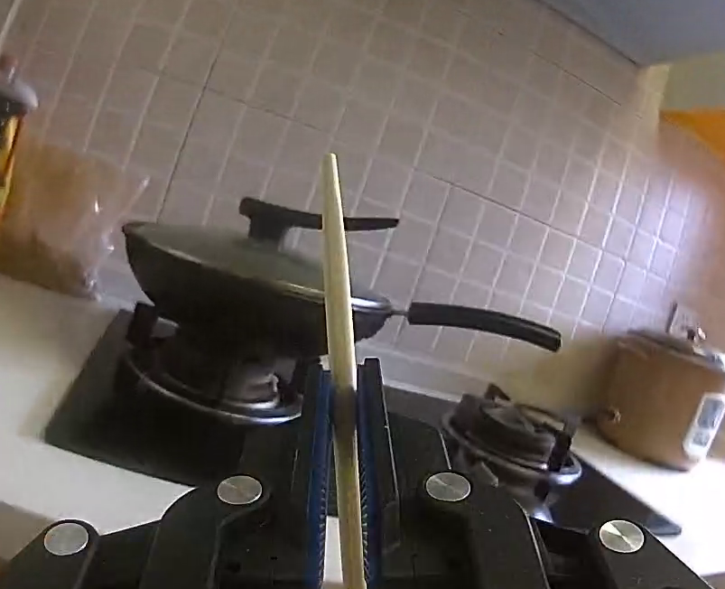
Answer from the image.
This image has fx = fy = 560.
The estimated depth of the spot at x=466, y=440 from the camera is 710 millimeters.
The distance between the lens and the spot at x=23, y=405 is 389 millimeters.
The depth at the spot at x=206, y=580 is 66 millimeters.
